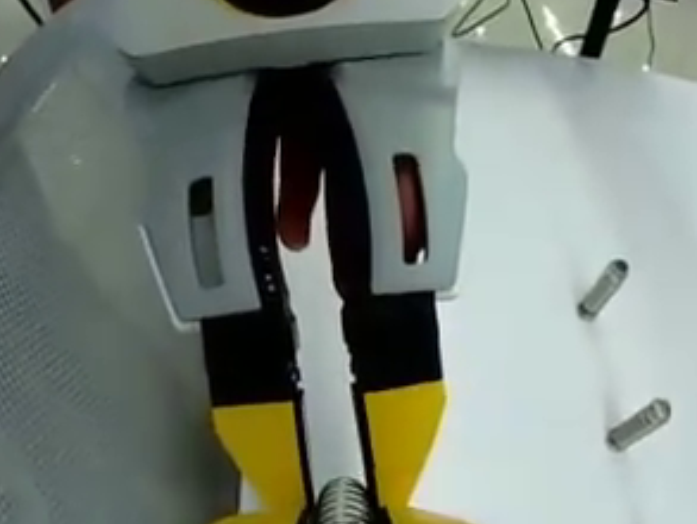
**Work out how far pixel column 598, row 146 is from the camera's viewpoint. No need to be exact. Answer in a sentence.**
In this image, the depth of pixel column 598, row 146 is roughly 0.44 metres.

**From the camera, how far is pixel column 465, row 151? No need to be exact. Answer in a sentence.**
From the lens, pixel column 465, row 151 is about 0.42 metres away.

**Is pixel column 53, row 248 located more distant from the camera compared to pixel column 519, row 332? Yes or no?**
No.

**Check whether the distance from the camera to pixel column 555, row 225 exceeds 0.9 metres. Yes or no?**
No.

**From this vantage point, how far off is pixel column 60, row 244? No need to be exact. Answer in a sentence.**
Along the camera's viewing axis, pixel column 60, row 244 is 0.28 metres out.

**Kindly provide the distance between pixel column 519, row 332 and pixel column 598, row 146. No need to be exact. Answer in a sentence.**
Going straight from pixel column 519, row 332 to pixel column 598, row 146 covers 0.24 metres.

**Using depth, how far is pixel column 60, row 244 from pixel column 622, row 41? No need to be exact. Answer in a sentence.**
Taking depth into account, pixel column 60, row 244 and pixel column 622, row 41 are 2.65 metres apart.

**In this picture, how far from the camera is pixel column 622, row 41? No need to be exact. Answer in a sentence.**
Pixel column 622, row 41 lies at roughly 2.11 metres from the camera.

